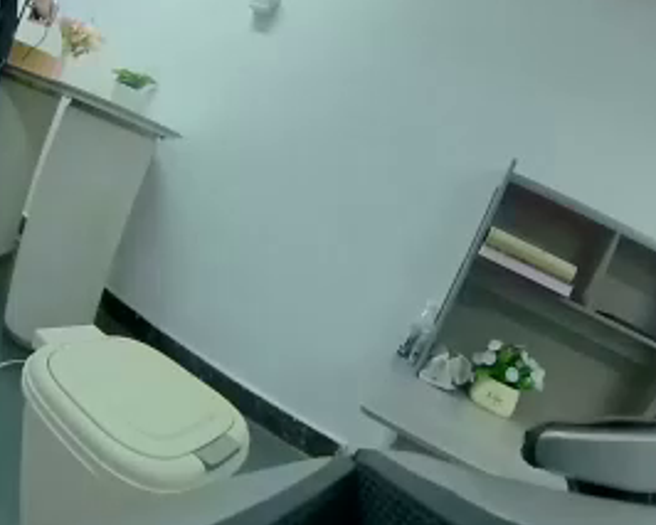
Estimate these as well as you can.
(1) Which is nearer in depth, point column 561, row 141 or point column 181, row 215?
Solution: point column 561, row 141
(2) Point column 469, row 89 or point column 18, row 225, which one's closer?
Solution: point column 469, row 89
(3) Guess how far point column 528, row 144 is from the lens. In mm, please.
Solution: about 1010 mm
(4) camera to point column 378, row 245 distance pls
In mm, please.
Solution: about 1146 mm
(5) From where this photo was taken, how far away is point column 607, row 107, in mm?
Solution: about 931 mm
